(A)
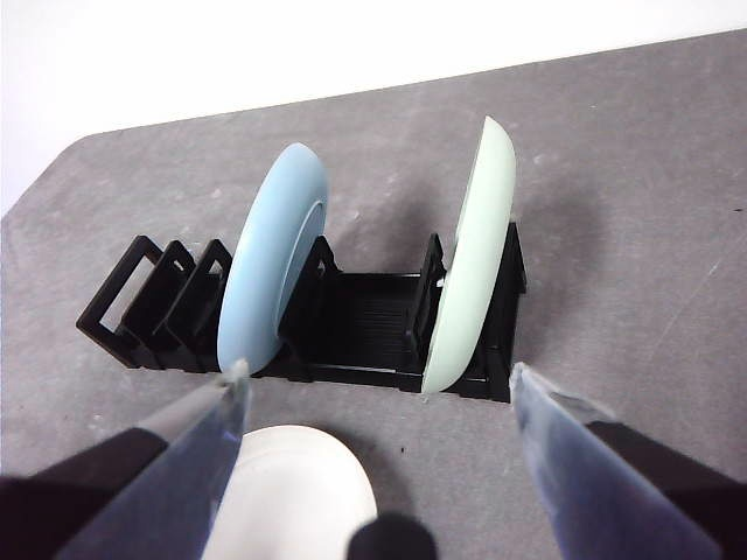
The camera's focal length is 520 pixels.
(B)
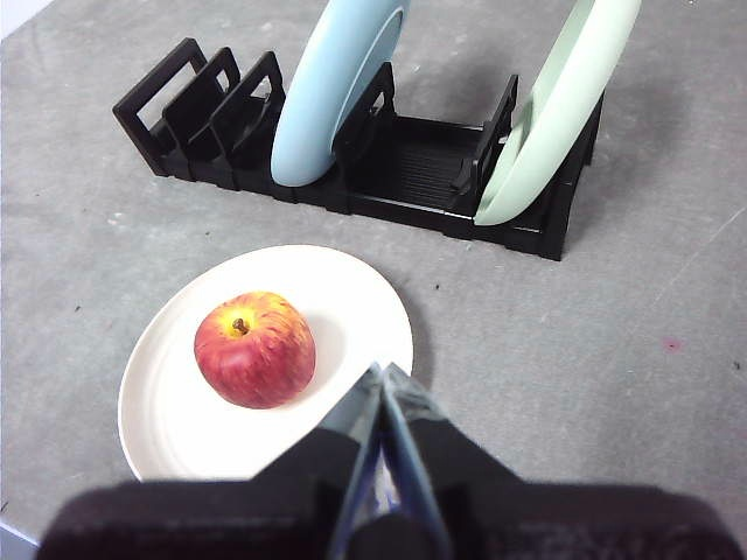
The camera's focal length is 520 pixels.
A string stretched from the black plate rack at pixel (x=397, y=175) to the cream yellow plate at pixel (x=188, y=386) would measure 25 centimeters.
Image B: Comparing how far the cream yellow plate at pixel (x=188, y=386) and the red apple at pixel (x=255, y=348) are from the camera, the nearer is the red apple.
